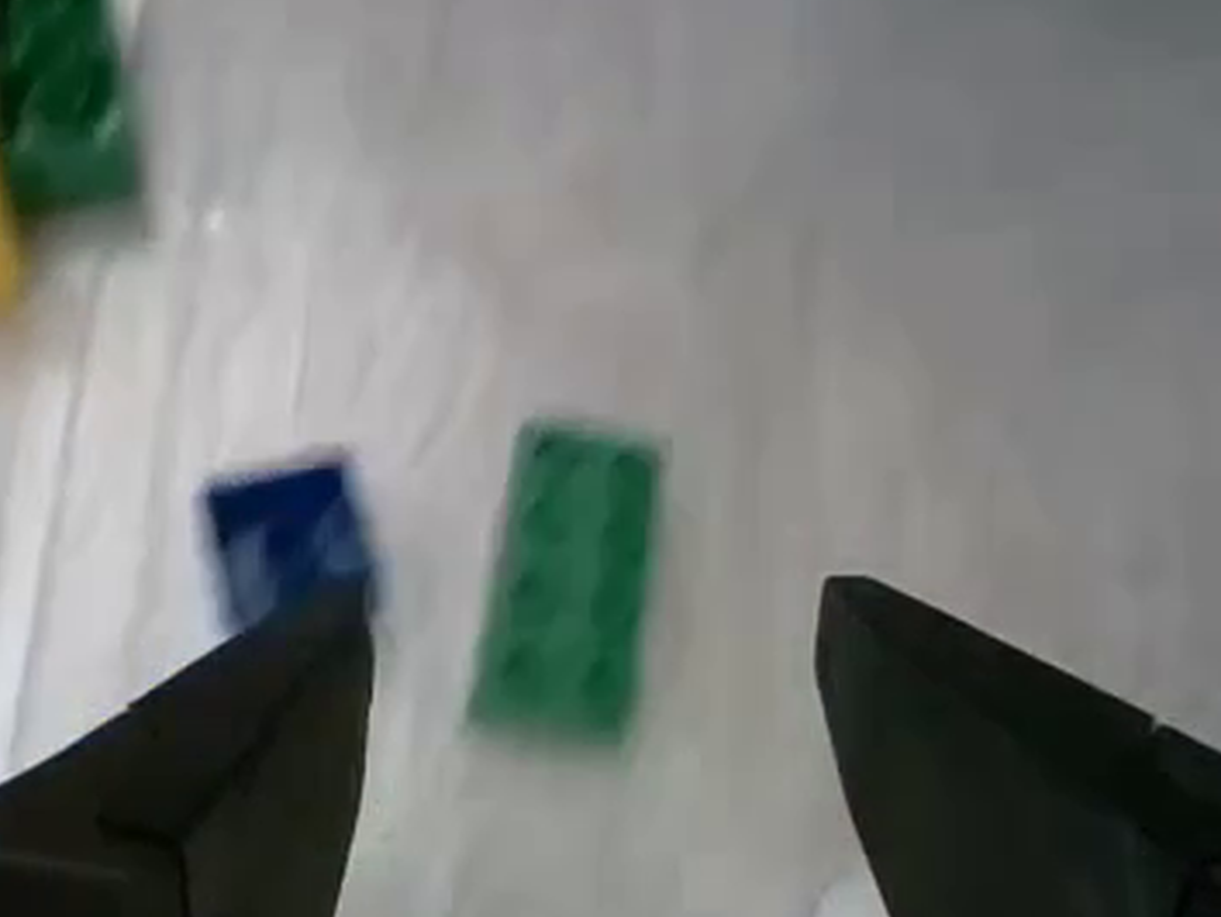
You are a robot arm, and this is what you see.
Please estimate the real-world length of the green block near (563, 573), taking its longest visible dimension. I need it in cm. Return JSON.
=> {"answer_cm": 6.6}
Give your best guess for how wide the green block near (563, 573) is. I need it in cm. Return JSON.
=> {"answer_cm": 3.2}
How far are the small blue block near (281, 539) and the green block near (563, 573) from each other, in cm? Return JSON.
=> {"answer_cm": 5.8}
Let me know the depth of the small blue block near (281, 539). I need it in cm. Return JSON.
=> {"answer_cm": 22.8}
